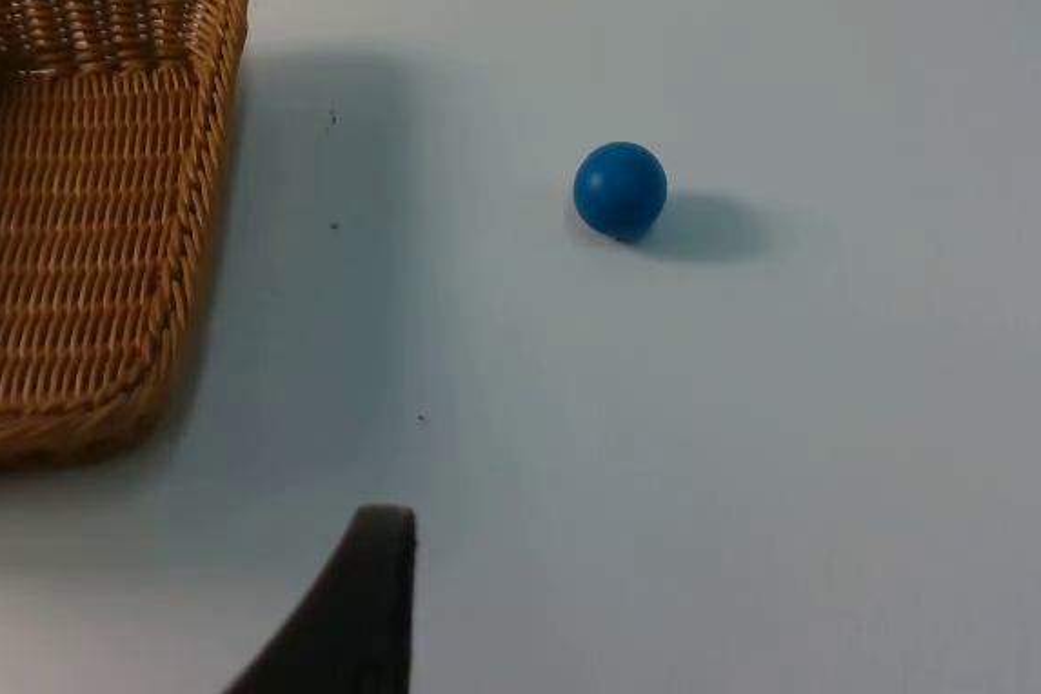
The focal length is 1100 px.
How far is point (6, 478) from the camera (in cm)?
45.5
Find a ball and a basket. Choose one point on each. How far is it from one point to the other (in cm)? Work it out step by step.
Ball: pixel (618, 189), depth ~ 49.6 cm
Basket: pixel (51, 186), depth ~ 54.5 cm
Offset in the image plane ~ 27.1 cm
Depth offset = 54.5 - 49.6 = 4.9 cm
Distance = sqrt(offset in the image plane**2 + depth offset**2) = sqrt(27.1**2 + 4.9**2) = 27.5 cm
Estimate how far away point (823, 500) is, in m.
0.430
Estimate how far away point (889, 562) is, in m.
0.413
